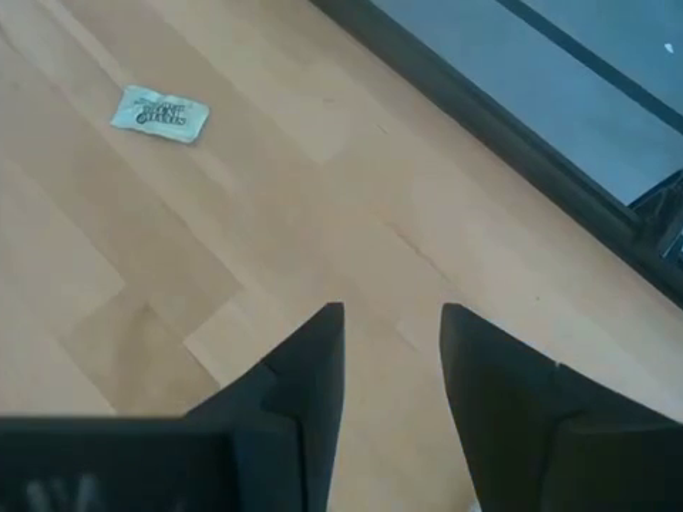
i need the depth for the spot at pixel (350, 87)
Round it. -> 34 centimetres.
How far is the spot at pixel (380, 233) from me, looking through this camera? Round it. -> 30 centimetres.
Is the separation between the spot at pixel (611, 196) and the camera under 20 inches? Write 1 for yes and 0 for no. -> 1
